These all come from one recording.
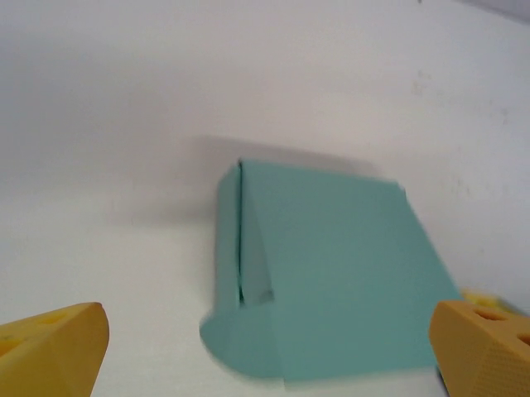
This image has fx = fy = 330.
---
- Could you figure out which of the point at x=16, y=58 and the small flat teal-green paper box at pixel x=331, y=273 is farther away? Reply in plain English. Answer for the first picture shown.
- My answer is the point at x=16, y=58.
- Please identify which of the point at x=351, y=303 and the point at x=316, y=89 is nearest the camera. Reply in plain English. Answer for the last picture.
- It's the point at x=351, y=303.
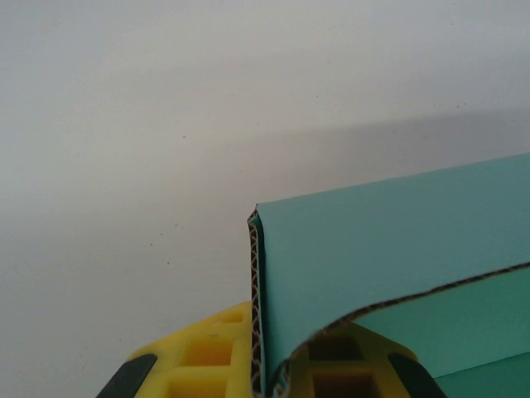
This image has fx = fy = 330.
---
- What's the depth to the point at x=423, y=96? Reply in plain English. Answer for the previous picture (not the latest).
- Depth: 0.376m.
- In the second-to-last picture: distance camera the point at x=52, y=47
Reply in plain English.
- It's 0.233m away.
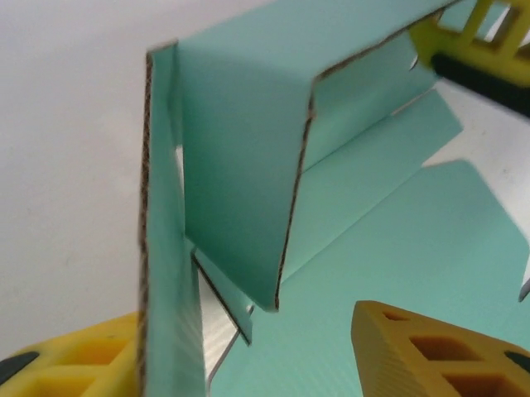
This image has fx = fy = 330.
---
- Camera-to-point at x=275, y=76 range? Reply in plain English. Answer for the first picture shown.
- I'd estimate 0.302m.
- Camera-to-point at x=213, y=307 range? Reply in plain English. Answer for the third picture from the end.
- About 0.231m from the camera.
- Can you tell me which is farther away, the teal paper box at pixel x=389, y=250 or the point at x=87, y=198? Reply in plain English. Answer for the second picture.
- The farther one is the point at x=87, y=198.
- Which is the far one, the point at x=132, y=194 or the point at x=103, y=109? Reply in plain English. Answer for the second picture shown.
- The point at x=103, y=109, it's more distant.
